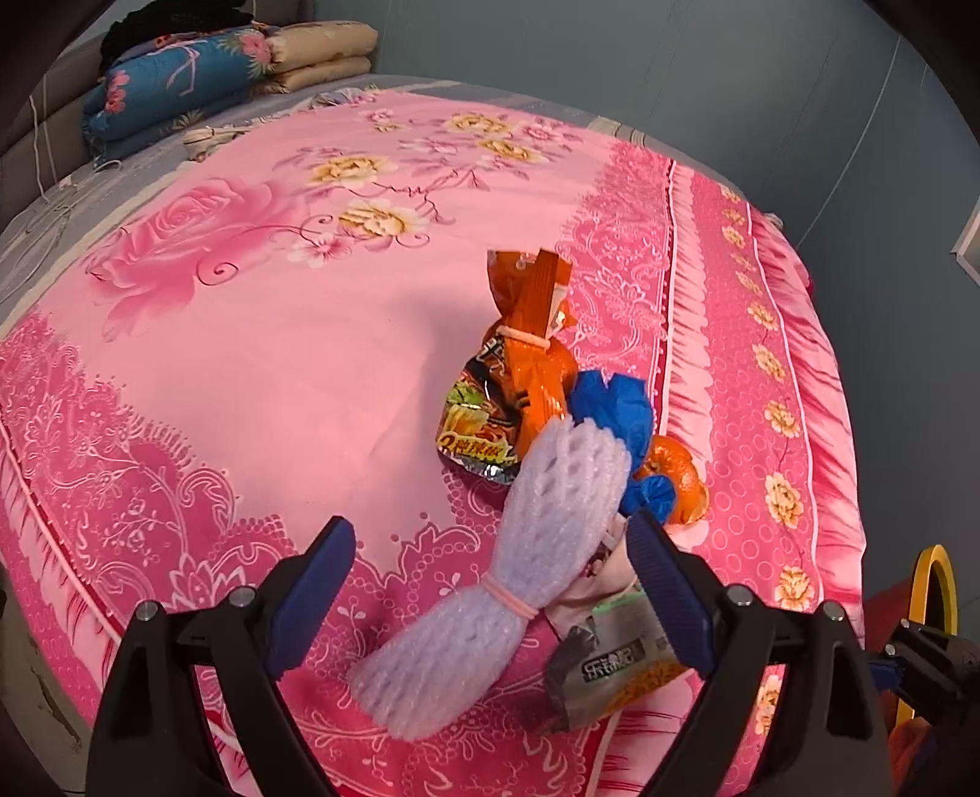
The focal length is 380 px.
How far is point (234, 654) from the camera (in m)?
0.05
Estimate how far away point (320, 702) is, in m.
0.12
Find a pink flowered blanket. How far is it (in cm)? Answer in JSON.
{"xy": [243, 366], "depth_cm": 21.6}
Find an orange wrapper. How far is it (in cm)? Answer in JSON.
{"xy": [512, 388], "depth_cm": 18.5}
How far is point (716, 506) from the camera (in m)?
0.23
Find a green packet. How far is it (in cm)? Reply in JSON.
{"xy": [617, 657], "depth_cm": 10.7}
